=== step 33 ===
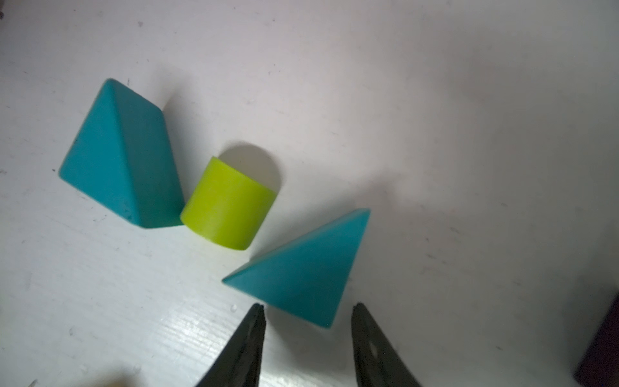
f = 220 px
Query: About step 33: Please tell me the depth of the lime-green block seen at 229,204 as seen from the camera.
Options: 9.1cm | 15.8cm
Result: 9.1cm
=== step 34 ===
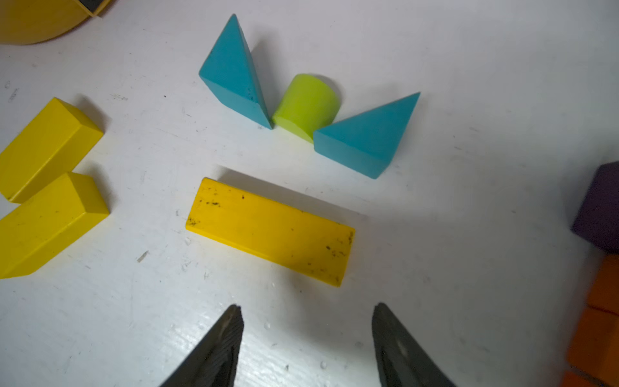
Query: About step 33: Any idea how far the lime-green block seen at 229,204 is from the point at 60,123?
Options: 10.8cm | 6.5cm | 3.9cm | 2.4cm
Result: 10.8cm
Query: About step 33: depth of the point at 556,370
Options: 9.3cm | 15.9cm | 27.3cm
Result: 9.3cm
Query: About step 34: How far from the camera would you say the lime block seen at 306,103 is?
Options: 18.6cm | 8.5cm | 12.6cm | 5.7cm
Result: 12.6cm
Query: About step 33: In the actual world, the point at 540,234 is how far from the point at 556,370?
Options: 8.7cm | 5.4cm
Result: 5.4cm
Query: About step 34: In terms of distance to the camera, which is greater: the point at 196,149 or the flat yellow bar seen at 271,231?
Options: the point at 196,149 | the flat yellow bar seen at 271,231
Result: the point at 196,149
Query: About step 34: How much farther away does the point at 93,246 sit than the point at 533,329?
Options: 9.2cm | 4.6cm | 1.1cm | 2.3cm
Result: 2.3cm
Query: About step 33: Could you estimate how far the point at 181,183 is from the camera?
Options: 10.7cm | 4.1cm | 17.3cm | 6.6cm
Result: 10.7cm
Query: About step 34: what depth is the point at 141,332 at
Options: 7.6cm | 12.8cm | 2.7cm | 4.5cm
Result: 12.8cm
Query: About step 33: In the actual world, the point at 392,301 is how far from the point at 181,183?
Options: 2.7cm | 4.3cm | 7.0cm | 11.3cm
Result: 11.3cm
